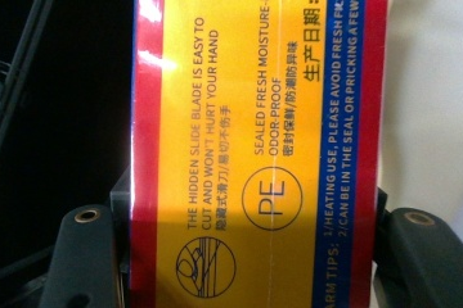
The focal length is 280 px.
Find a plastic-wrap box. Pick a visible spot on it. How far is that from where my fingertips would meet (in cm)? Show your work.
Where the fingertips would meet: pixel (228, 170), depth ≈ 11.2 cm
Plastic-wrap box: pixel (256, 154), depth ≈ 6.6 cm
Ahead = object depth − fingertip depth = 6.6 − 11.2 = -4.6 cm
Right of the fingertips ≈ 0.3 cm
Down from the fingertips ≈ -0.6 cm
Straight-line distance = √(ahead² + right² + down²) = √((-4.6)² + 0.3² + (-0.6)²) = 4.6 cm
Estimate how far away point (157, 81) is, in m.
0.066
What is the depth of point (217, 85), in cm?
6.4
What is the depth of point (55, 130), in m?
0.684
